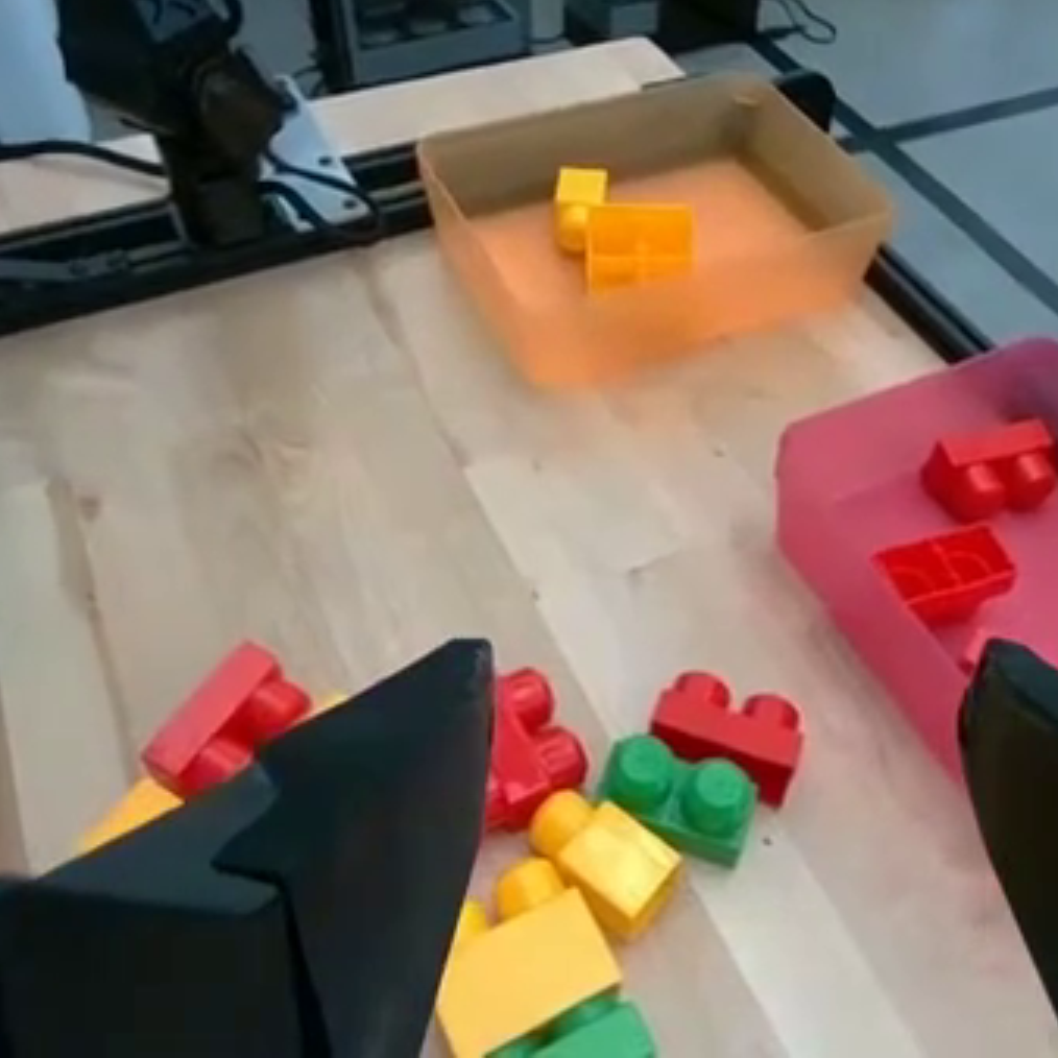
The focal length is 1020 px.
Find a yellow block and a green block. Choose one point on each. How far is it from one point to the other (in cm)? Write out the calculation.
Yellow block: pixel (611, 856), depth ≈ 38.8 cm
Green block: pixel (687, 802), depth ≈ 40.5 cm
Offset across the image ≈ 3.3 cm
Depth offset = 40.5 - 38.8 = 1.7 cm
Straight-line distance = sqrt(offset across the image^2 + depth offset^2) = sqrt(3.3^2 + 1.7^2) = 3.7 cm
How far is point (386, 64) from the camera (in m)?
2.324
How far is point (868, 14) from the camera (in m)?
2.807
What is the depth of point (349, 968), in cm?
6.6
